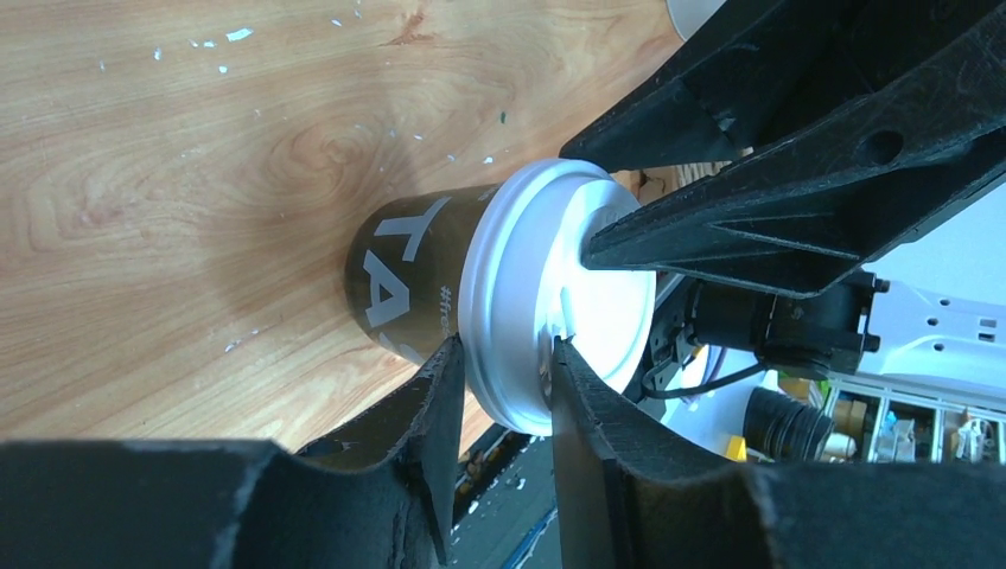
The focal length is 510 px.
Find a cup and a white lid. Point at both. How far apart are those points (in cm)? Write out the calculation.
Cup: pixel (445, 283), depth ≈ 16.0 cm
White lid: pixel (526, 277), depth ≈ 13.6 cm
Offset in the image plane ≈ 2.4 cm
Depth offset = 16.0 - 13.6 = 2.4 cm
Straight-line distance = √(offset in the image plane² + depth offset²) = √(2.4² + 2.4²) = 3.4 cm
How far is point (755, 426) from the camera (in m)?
0.699
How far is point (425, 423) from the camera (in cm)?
8.6
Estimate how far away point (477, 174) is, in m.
0.260
